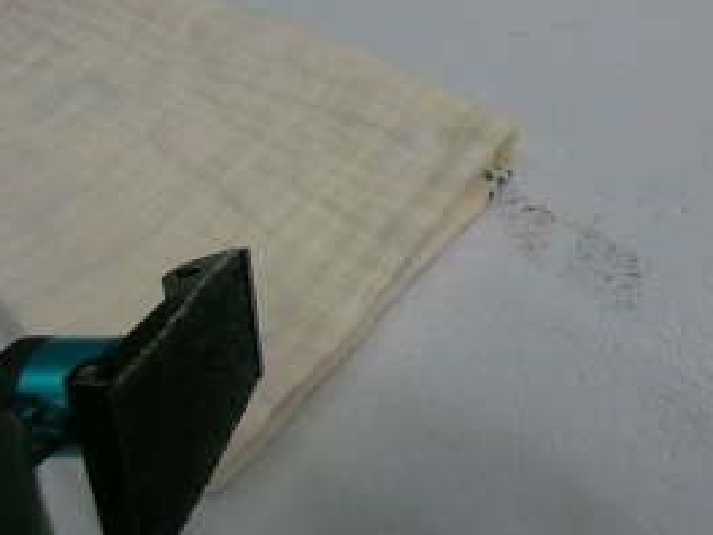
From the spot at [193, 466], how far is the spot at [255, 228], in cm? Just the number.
10.8
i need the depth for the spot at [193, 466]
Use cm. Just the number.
8.2
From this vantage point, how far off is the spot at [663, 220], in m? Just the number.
0.172
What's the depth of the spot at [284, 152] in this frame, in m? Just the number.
0.197
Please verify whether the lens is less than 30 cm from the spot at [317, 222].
yep
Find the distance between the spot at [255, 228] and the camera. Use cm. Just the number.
18.3
